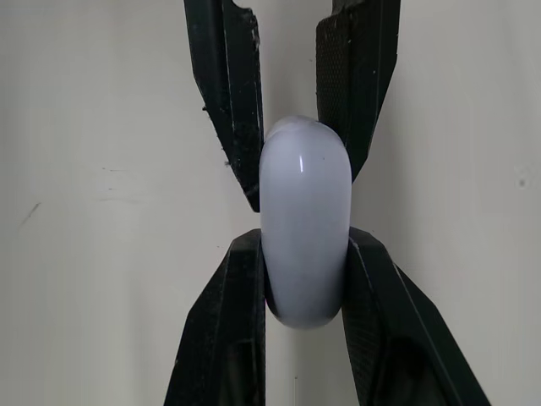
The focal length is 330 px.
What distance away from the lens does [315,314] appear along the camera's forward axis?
0.08m

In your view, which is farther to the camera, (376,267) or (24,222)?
(24,222)

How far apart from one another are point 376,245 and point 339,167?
20 mm

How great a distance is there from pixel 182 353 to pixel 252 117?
0.05 metres

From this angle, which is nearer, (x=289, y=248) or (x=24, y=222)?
(x=289, y=248)

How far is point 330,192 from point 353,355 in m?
0.04

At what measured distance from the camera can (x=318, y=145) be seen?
2.78 inches

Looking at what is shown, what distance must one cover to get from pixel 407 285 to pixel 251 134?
0.05 meters

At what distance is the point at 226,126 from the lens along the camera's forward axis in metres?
0.08

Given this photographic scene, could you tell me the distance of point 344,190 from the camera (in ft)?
0.24

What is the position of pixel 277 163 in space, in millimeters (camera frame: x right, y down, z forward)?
(2, -9, 71)

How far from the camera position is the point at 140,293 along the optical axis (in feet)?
0.59

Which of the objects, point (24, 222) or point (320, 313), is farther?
point (24, 222)

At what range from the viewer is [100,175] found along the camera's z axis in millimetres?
187

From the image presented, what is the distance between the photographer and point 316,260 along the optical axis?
7.2 cm

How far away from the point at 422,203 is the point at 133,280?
0.17 m

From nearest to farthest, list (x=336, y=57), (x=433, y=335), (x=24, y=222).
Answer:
(x=433, y=335)
(x=336, y=57)
(x=24, y=222)

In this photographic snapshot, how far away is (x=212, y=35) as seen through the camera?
73 mm

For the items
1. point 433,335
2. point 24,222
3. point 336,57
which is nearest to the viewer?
point 433,335

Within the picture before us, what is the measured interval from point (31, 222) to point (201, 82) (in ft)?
0.53

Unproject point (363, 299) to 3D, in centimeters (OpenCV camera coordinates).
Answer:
(1.9, 1.9, 6.7)

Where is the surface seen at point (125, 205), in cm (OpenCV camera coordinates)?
(-8.1, 0.0, 18.5)

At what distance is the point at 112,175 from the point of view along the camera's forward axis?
0.612 feet
